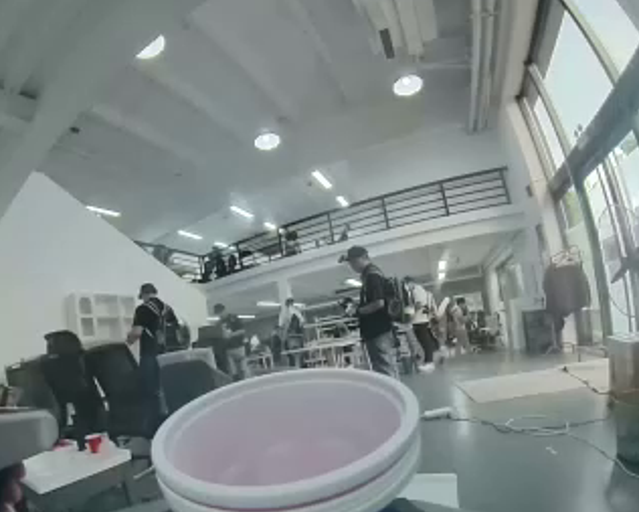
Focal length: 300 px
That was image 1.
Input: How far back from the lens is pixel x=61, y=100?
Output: around 146 centimetres
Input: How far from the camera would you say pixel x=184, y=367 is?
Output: around 141 centimetres
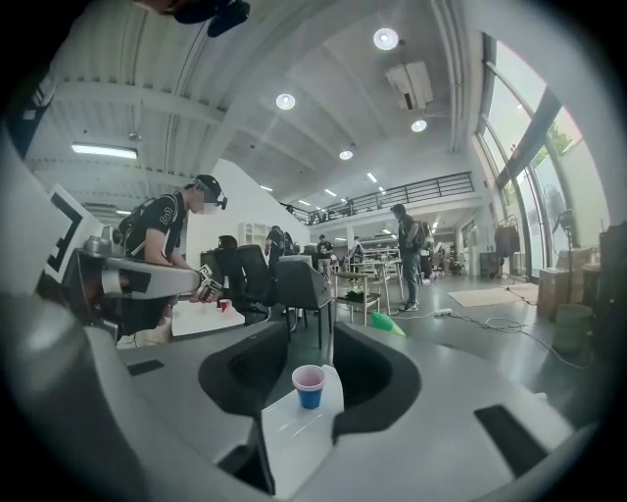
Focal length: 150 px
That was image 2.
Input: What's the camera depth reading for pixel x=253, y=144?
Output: around 511 centimetres
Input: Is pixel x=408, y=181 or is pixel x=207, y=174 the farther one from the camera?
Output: pixel x=408, y=181
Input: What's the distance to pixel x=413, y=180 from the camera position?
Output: around 454 centimetres
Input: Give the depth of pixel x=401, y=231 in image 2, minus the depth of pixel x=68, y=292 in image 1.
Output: -107 centimetres
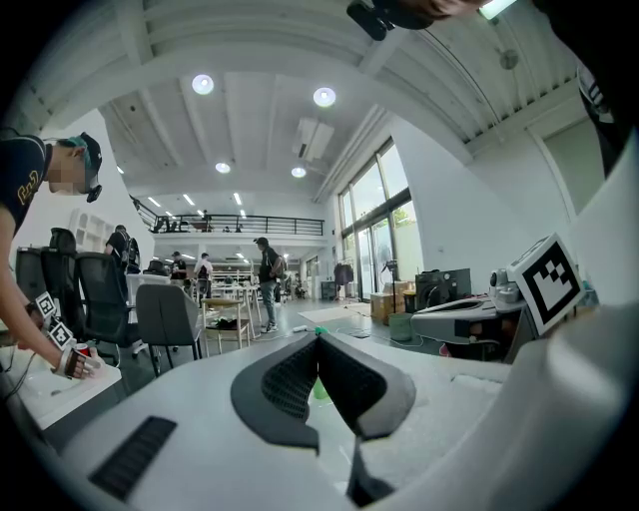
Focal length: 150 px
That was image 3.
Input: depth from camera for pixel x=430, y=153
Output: around 201 centimetres
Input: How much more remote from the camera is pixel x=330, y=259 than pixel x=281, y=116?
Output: around 240 centimetres
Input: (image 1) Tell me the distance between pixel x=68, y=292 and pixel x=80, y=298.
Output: around 19 centimetres
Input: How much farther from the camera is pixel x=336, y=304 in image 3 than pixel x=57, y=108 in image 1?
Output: 287 centimetres
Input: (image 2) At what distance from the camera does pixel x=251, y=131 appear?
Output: around 447 centimetres
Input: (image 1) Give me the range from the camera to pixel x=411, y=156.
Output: around 620 centimetres
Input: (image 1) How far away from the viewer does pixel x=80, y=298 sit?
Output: around 325 centimetres
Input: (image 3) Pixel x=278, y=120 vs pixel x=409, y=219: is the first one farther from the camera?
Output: yep
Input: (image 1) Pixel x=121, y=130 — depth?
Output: around 568 centimetres
